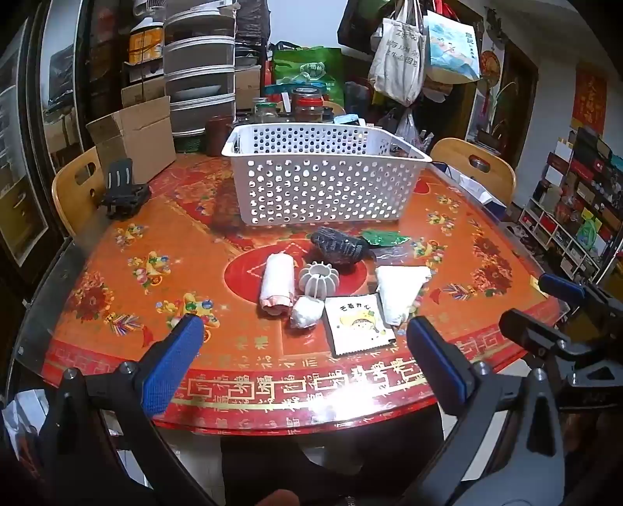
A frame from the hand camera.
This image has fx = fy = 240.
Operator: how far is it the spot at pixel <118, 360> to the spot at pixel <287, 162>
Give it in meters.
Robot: My estimate is 0.308 meters.
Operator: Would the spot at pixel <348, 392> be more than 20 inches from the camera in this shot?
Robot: no
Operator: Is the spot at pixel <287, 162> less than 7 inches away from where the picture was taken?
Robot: no
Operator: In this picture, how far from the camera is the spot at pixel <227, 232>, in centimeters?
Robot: The depth is 35.3 centimeters.
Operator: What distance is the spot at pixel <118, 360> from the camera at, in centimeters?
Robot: Somewhere near 17.6 centimeters.
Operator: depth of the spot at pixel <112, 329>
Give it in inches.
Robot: Somewhere near 7.9 inches.
